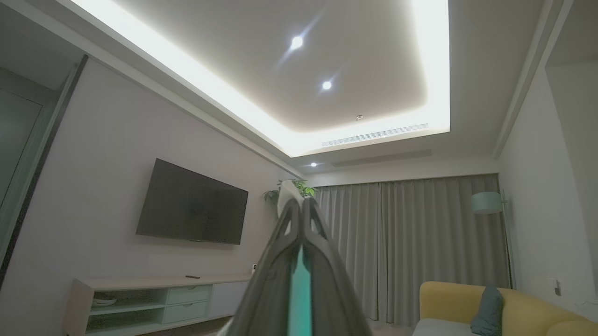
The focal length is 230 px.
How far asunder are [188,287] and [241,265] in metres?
1.026

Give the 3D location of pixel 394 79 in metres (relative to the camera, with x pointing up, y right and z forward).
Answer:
(1.002, 0.887, 2.133)

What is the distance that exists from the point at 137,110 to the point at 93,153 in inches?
22.59

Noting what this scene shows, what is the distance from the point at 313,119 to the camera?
2.954m

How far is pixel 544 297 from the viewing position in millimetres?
1653

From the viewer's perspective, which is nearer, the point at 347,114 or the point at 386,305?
the point at 347,114

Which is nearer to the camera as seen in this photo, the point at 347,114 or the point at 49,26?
the point at 49,26

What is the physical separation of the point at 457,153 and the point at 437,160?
0.924 ft

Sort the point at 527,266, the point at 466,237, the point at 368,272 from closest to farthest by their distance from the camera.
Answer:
the point at 527,266 → the point at 466,237 → the point at 368,272

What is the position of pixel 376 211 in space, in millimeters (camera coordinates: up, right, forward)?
(-393, 1215, 3618)

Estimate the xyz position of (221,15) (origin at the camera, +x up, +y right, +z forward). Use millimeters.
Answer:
(1324, -604, 1744)

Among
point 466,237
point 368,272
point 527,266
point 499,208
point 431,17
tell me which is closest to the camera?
point 431,17

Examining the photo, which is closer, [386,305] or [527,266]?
[527,266]

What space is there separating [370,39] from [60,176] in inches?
101.77

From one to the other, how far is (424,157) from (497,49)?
1.897m

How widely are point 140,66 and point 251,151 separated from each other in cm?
161.1

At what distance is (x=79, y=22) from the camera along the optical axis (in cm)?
169.2

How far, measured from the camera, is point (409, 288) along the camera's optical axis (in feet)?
10.143

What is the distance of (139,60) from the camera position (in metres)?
2.065

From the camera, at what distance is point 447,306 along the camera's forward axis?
209.0cm

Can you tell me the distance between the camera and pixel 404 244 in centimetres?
327.4

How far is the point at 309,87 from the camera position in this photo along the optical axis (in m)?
2.384

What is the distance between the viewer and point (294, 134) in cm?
339.3
